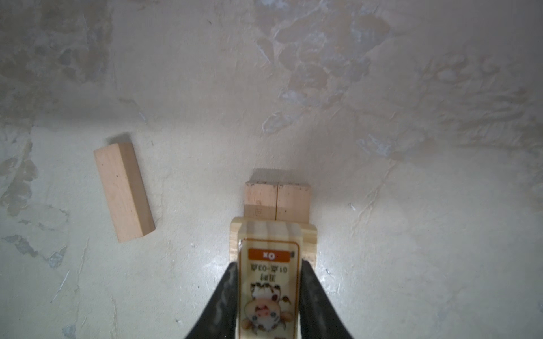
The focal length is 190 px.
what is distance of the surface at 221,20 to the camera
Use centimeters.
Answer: Looks like 15.3cm.
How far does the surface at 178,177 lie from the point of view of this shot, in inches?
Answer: About 6.5in from the camera.
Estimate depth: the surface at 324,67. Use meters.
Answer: Roughly 0.146m.
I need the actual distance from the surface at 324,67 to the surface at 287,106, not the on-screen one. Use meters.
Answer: They're about 0.039m apart.
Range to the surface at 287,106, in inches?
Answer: That's 5.9in.
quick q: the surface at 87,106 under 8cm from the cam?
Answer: no
